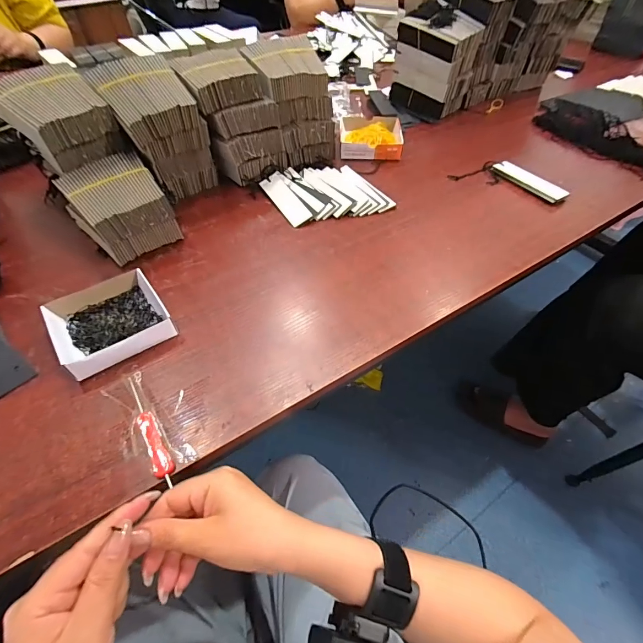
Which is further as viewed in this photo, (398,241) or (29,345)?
(398,241)

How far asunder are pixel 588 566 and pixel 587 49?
58.36 inches

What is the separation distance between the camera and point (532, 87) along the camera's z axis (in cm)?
88.4

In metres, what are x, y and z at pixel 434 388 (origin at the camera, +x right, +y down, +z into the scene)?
(0.350, 0.210, 1.074)

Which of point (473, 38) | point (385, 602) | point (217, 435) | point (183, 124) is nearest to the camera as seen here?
point (385, 602)

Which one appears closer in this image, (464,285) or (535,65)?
(464,285)

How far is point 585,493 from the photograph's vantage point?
92.7 cm

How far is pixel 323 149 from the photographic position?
63.9 centimetres

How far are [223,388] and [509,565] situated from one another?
0.90 metres

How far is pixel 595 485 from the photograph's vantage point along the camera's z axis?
915 millimetres

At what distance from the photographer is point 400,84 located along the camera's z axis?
0.78 meters

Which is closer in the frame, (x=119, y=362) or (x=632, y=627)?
(x=119, y=362)

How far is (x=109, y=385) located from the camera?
0.35m

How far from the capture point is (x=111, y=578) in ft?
0.66

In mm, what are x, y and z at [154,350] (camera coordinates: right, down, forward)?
(-177, 32, 381)

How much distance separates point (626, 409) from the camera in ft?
3.77

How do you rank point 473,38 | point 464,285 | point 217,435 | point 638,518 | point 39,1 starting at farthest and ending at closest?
point 39,1 → point 638,518 → point 473,38 → point 464,285 → point 217,435

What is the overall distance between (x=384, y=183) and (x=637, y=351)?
0.60 m

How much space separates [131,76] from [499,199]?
0.56 metres

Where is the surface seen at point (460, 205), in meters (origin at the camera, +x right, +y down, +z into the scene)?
(0.219, -0.179, 0.558)

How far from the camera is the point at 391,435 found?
3.422ft

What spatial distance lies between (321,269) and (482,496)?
843mm

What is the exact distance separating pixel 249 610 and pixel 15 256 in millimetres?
603
